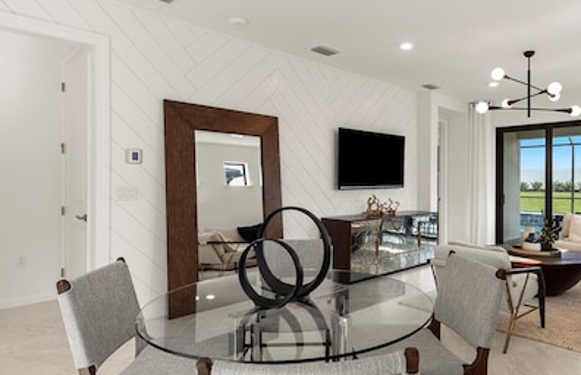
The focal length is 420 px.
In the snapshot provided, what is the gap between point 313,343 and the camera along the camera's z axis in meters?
1.62

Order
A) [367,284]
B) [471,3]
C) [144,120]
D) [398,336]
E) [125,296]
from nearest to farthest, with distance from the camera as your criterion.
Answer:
1. [398,336]
2. [125,296]
3. [367,284]
4. [471,3]
5. [144,120]

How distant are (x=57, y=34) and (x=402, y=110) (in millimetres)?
4385

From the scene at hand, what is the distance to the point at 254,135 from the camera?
4.32 m

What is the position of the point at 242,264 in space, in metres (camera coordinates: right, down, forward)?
(-0.20, 0.35, 1.97)

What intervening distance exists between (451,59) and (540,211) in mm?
3751

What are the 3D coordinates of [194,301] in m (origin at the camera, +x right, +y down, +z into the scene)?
(-0.49, 0.61, 2.33)

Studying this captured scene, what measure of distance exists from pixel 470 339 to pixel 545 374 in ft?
4.02

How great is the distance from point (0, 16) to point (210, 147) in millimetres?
1699

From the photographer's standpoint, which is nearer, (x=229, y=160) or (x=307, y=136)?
(x=229, y=160)

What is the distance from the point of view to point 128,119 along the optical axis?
3.62 meters

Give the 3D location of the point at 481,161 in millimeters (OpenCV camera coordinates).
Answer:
(3454, -463, 7039)

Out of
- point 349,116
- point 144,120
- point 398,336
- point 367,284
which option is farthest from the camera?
point 349,116

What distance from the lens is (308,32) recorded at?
395 centimetres

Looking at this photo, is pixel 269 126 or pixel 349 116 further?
pixel 349 116

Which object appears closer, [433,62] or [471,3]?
[471,3]

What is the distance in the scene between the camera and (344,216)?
5253 millimetres

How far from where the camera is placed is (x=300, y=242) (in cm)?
296

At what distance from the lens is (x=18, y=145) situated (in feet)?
14.8

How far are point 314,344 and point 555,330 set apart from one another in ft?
8.62

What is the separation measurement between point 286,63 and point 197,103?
121cm

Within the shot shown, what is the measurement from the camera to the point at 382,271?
5199 millimetres

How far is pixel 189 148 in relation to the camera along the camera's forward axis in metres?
3.87
